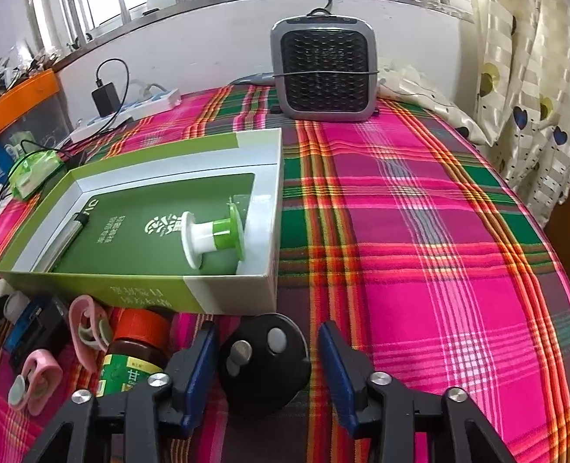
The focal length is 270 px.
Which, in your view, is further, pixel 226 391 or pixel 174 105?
pixel 174 105

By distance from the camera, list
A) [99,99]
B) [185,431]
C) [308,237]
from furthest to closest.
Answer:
[99,99], [308,237], [185,431]

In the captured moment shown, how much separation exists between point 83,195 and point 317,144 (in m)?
0.26

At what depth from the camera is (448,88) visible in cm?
46.7

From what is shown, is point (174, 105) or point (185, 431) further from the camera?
point (174, 105)

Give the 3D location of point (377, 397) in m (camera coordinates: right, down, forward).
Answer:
(0.030, 0.050, 0.068)

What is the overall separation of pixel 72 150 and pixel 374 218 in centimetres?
55.3

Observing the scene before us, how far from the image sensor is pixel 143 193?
22.2 cm

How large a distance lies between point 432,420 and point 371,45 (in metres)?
0.31

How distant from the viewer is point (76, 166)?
0.29 meters

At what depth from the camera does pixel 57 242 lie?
175mm

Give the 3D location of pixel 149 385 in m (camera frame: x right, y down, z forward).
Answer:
(-0.041, 0.047, 0.065)

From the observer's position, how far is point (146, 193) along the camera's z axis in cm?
22.2

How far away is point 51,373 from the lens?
0.10m

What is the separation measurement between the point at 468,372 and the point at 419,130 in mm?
286

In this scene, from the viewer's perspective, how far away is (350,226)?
0.569 ft

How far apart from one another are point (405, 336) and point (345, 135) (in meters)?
0.22

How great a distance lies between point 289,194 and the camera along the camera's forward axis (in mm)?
202

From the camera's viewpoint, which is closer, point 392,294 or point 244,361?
point 244,361

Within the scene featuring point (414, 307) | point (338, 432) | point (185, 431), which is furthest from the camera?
point (414, 307)

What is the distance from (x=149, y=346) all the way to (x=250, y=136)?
6.85 inches

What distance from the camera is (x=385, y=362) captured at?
0.11 meters

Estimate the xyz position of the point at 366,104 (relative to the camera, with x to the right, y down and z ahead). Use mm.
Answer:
(94, -146, 273)
